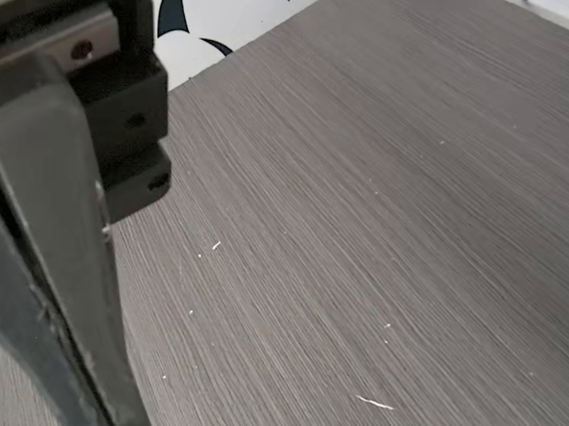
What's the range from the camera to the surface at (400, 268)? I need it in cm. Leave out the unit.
42

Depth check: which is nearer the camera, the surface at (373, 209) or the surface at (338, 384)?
surface at (338, 384)

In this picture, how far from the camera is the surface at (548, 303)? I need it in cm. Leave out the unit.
39

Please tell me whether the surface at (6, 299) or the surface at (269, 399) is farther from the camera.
surface at (269, 399)

